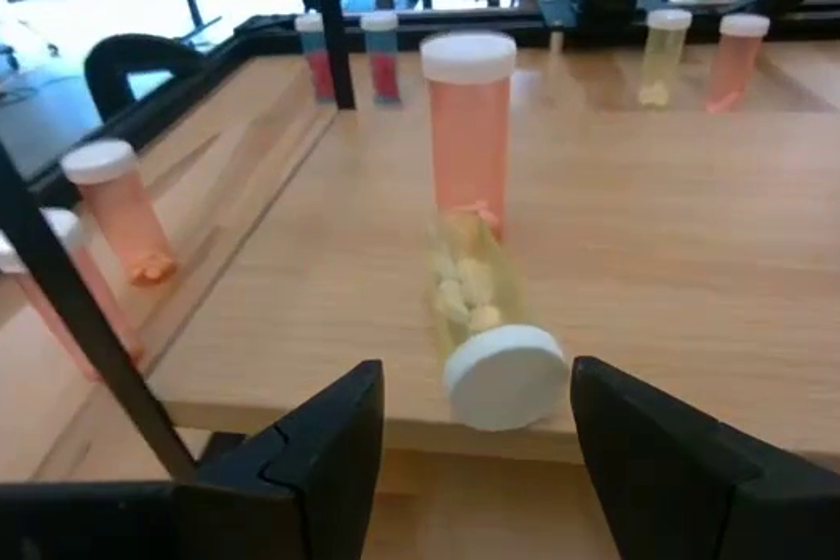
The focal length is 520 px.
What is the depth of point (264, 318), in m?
0.150
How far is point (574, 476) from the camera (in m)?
0.156
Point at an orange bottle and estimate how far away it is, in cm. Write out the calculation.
Location: (470, 136)
Edge pixels: (467, 32), (467, 206)
Apparent size = 206 - 32 = 174 px
Actual size ≈ 5.0 cm
Distance = focal length · actual size / apparent size = 520 · 5.0 / 174 = 14.9 cm
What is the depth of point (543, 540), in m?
0.142
